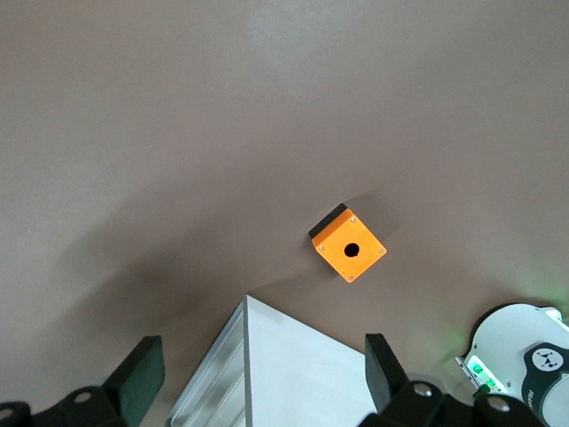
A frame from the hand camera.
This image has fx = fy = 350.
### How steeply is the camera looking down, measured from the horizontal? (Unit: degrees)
72

